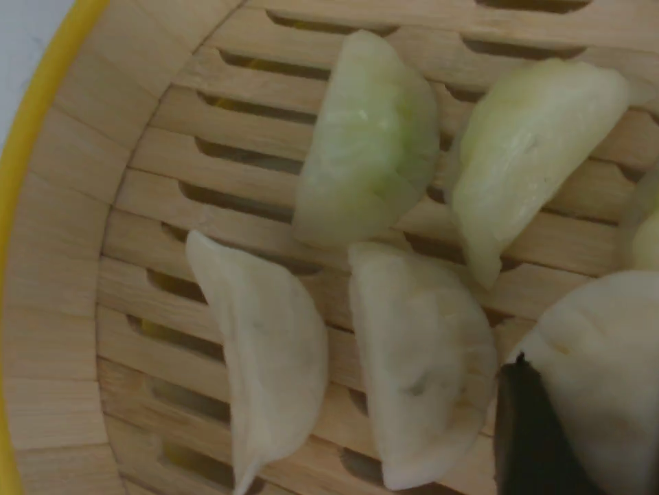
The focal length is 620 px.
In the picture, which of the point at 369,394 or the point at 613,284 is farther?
the point at 369,394

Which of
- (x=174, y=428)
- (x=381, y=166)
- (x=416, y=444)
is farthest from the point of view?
(x=174, y=428)

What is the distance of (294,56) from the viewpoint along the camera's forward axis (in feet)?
0.607

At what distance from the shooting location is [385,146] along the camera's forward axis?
0.154m

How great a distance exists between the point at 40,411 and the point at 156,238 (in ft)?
0.187

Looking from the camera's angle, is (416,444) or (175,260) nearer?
(416,444)

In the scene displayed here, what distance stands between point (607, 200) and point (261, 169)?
94 millimetres

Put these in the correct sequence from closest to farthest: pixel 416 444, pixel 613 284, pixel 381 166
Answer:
pixel 613 284
pixel 416 444
pixel 381 166

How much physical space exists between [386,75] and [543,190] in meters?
0.048

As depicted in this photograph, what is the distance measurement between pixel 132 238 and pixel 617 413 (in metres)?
0.146

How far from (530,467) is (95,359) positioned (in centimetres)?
14.3

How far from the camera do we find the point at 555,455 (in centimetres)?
8.4

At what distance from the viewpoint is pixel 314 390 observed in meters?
0.154

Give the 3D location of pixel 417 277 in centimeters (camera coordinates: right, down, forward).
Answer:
(2.0, 0.7, 13.8)

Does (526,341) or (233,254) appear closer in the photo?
(526,341)

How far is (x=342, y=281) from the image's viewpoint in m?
0.165

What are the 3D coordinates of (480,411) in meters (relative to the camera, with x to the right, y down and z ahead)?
(0.034, 0.037, 0.137)

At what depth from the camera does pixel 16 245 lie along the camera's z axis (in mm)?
168

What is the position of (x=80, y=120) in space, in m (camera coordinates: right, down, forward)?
(-0.070, -0.035, 0.180)

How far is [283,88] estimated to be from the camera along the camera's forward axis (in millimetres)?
185

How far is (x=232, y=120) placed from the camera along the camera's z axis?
190 mm

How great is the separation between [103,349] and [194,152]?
0.065 m

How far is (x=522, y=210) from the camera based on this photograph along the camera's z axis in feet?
0.464
